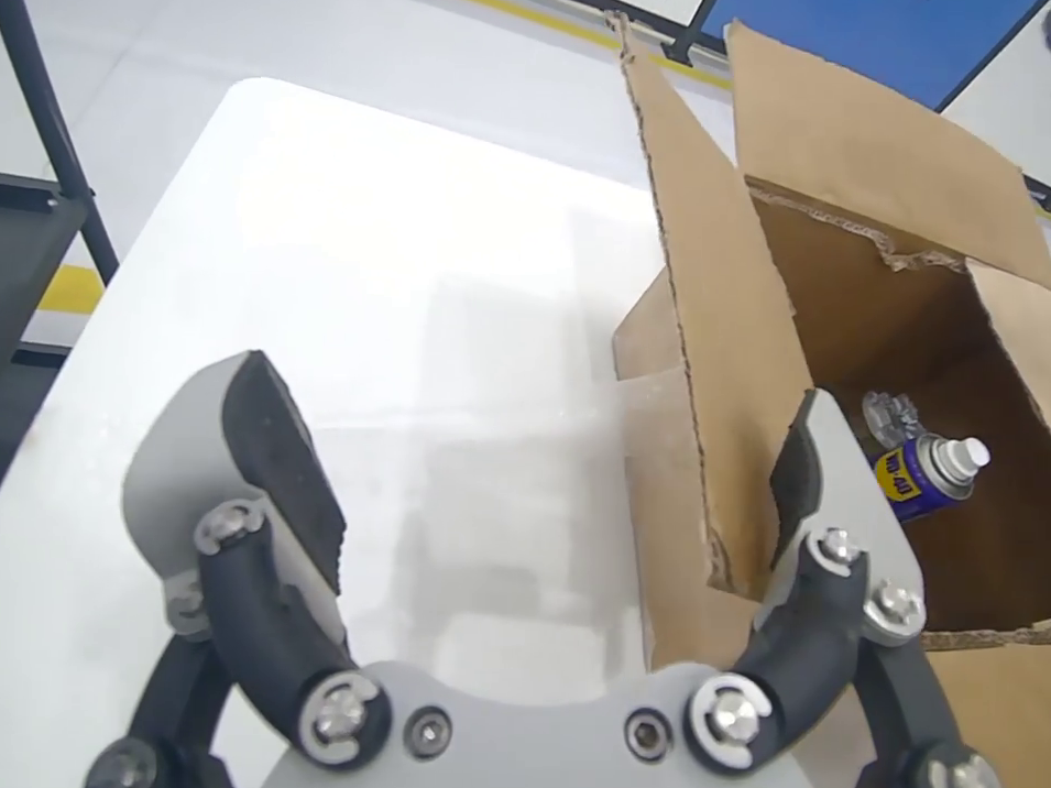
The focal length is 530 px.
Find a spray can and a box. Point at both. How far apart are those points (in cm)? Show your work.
Spray can: pixel (923, 474), depth ≈ 30.4 cm
Box: pixel (869, 249), depth ≈ 32.6 cm
Difference in the image plane ≈ 13.9 cm
Depth difference = 32.6 - 30.4 = 2.2 cm
Straight-line distance = sqrt(difference in the image plane^2 + depth difference^2) = sqrt(13.9^2 + 2.2^2) = 14.1 cm
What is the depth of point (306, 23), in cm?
148.6
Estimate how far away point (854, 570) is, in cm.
8.4
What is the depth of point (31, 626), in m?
0.20
